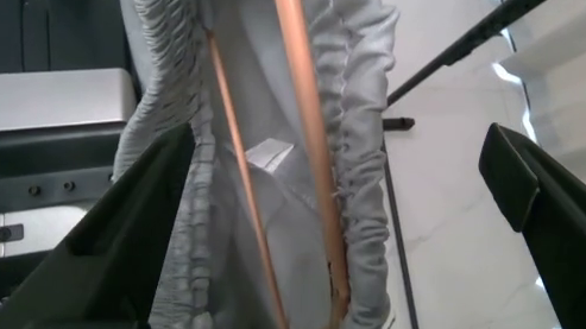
Question: Not the pixel distance, the real one: how far is the point at x=405, y=150 from the point at x=102, y=75?
A. 110.3 cm B. 65.2 cm C. 186.5 cm D. 38.6 cm
Answer: A. 110.3 cm

Question: Relative to the camera, is the point at x=24, y=30 nearer than the point at x=442, y=10?
A. Yes B. No
Answer: A. Yes

Question: Check which of the point at x=8, y=208 and the point at x=462, y=87 is farther from the camera.
A. the point at x=462, y=87 B. the point at x=8, y=208
Answer: A. the point at x=462, y=87

